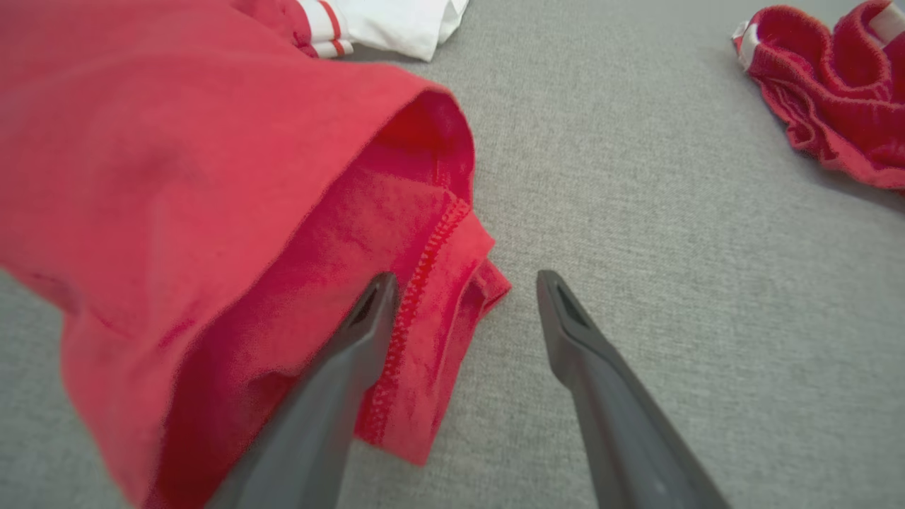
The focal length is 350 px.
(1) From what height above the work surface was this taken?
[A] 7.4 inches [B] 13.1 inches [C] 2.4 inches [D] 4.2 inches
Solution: D
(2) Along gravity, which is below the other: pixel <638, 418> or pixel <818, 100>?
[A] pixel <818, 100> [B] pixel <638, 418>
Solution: A
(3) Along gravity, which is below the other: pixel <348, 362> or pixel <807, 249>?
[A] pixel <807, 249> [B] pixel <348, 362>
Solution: A
